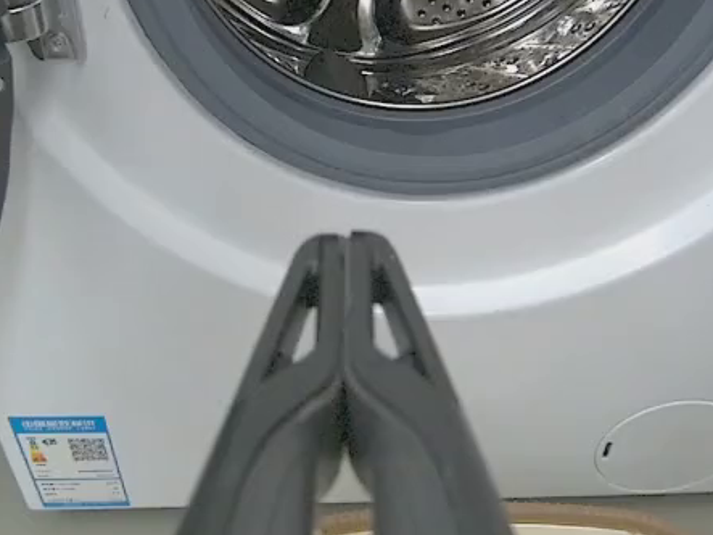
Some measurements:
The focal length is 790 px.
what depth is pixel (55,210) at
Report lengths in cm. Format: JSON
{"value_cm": 45.2}
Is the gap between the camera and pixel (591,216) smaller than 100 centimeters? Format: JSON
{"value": true}
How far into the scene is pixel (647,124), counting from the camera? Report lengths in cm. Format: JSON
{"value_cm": 44.6}
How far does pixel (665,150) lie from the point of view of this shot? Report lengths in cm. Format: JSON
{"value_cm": 45.3}
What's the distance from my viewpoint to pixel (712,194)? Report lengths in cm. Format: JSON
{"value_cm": 46.6}
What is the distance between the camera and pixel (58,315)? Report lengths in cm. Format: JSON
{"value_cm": 49.7}
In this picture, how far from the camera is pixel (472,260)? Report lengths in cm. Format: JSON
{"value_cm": 49.1}
